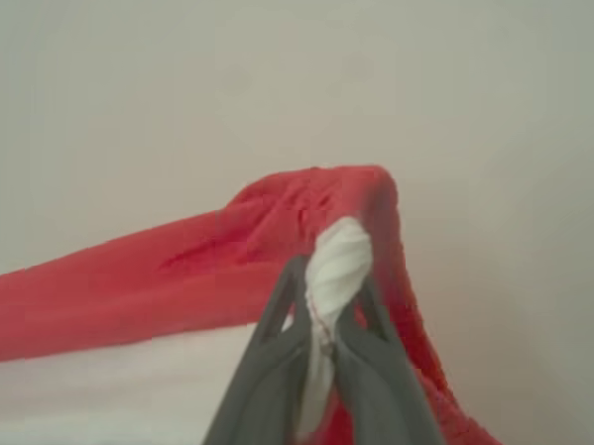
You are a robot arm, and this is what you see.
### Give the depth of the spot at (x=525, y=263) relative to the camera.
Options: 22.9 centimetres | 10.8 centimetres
22.9 centimetres

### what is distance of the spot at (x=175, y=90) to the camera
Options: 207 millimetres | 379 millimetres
379 millimetres

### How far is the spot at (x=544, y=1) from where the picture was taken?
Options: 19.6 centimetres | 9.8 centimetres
19.6 centimetres

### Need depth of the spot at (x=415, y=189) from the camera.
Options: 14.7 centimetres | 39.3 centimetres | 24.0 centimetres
24.0 centimetres

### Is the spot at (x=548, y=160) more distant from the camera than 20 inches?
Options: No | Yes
No

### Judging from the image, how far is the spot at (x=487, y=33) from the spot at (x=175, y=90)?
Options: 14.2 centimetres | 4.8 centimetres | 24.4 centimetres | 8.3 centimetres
24.4 centimetres

